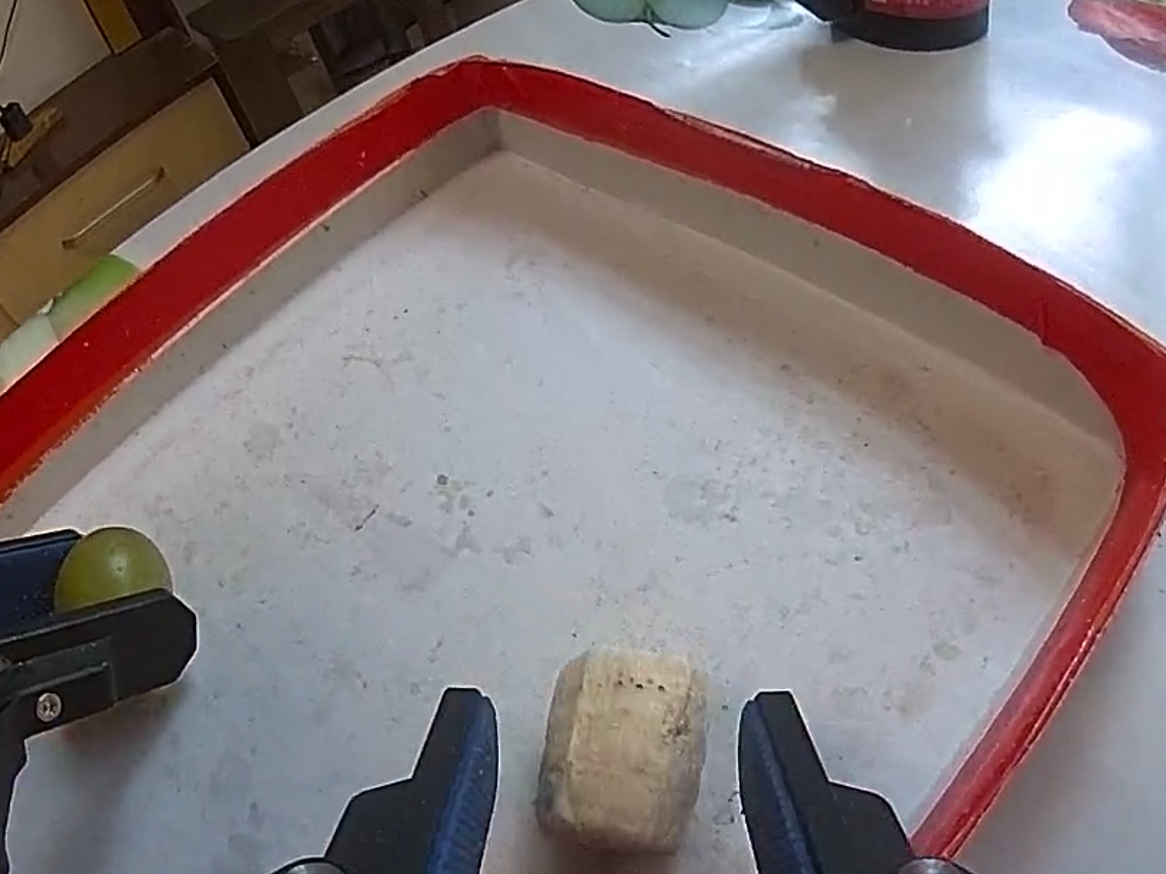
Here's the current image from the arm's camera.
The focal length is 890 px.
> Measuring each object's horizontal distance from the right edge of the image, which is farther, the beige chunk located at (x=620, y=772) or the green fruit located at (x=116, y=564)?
the green fruit
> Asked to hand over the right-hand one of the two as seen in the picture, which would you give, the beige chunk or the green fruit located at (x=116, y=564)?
the beige chunk
